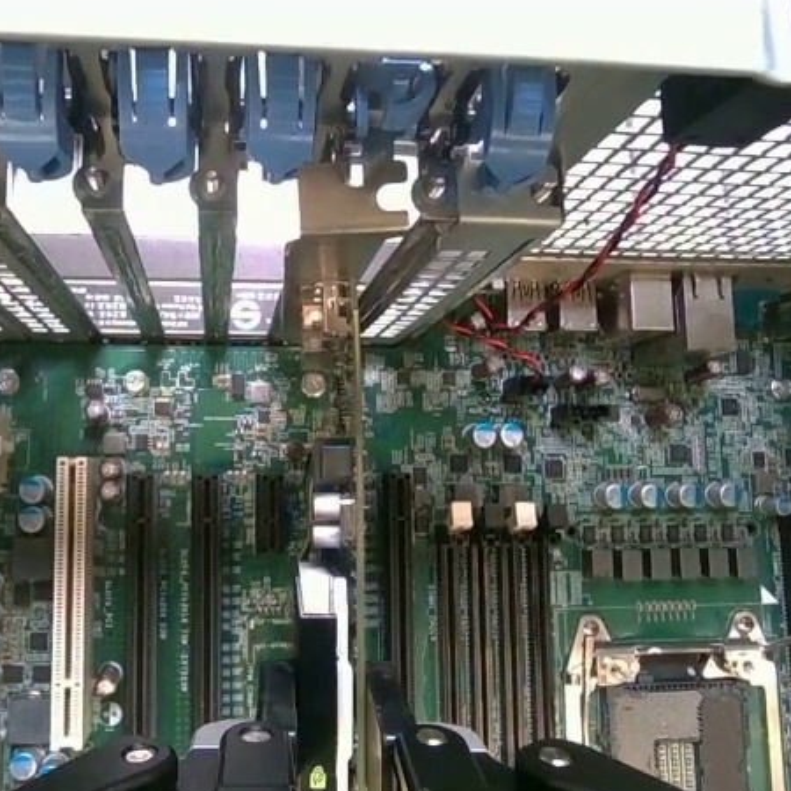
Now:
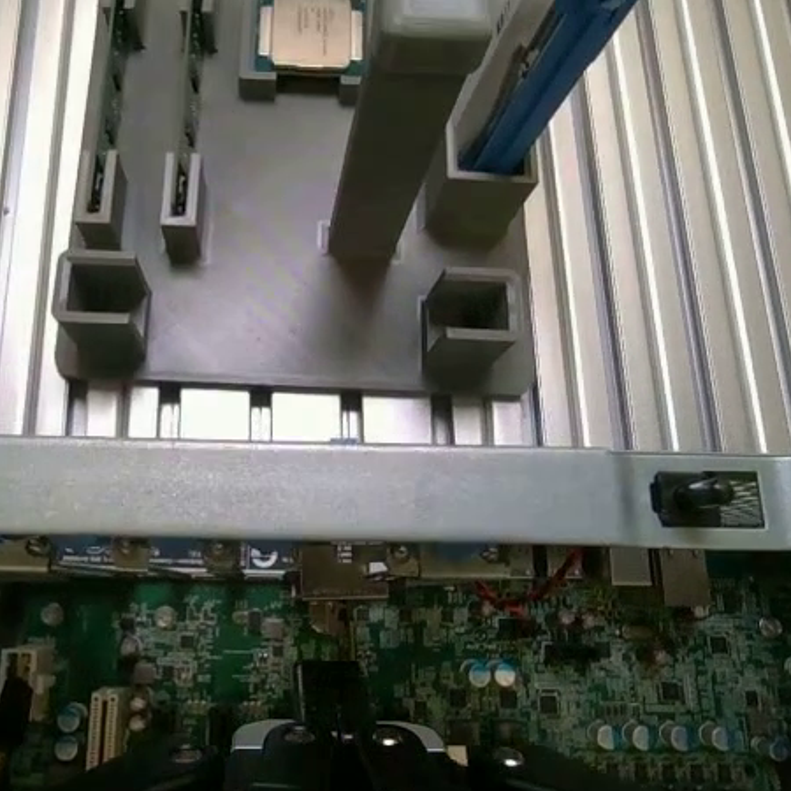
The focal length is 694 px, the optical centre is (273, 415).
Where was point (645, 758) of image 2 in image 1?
[651, 519]
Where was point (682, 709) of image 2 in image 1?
[690, 471]
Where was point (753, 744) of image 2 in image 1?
[756, 503]
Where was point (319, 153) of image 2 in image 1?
out of view
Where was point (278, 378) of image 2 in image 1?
hidden
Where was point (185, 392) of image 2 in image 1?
hidden
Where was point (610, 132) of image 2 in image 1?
out of view
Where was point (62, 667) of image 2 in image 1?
[21, 437]
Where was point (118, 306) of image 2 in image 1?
hidden
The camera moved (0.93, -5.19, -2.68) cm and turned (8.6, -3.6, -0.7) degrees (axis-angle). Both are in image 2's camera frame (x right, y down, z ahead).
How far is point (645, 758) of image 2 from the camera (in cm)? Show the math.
In image 1: (651, 519)
Lens distortion: small
With the camera's turn undone = (651, 519) rotated by (-8.6, 3.6, 0.7) degrees = (723, 640)
Disparity in y = 640 - 758 = -118 px
Pixels from centre = 640 - 415 = 225 px
Depth = (focal length * move down - pixels from centre * move ahead) / disparity = (694 * (-5.19) - 225 * (-2.68)) / (-118) = (-3601.86 - (-603)) / (-118) = -2998.86 / (-118) = 25.4 cm
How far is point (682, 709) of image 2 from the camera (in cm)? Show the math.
In image 1: (690, 471)
Lens distortion: small
With the camera's turn undone = (690, 471) rotated by (-8.6, 3.6, 0.7) degrees = (762, 588)
Disparity in y = 588 - 709 = -121 px
Pixels from centre = 588 - 415 = 173 px
Depth = (focal length * move down - pixels from centre * move ahead) / disparity = (694 * (-5.19) - 173 * (-2.68)) / (-121) = (-3601.86 - (-463.64)) / (-121) = -3138.22 / (-121) = 25.9 cm
